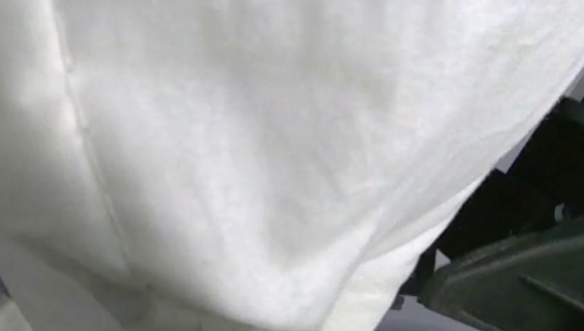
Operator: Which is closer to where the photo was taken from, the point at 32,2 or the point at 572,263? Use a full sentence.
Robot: From the camera's viewpoint, the closer of the point at 32,2 and the point at 572,263 is the point at 32,2.
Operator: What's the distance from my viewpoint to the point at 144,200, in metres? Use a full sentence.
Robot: From the viewpoint of this photo, the point at 144,200 is 0.086 m away.
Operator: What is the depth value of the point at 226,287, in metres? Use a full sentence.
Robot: The camera sees the point at 226,287 at a depth of 0.090 m.
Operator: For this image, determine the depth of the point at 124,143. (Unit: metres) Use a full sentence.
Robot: Looking through the camera, the point at 124,143 is about 0.086 m away.
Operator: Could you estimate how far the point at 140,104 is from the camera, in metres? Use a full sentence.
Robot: The point at 140,104 lies at roughly 0.088 m from the camera.
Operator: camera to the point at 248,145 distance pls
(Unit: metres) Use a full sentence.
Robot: Looking through the camera, the point at 248,145 is about 0.097 m away.
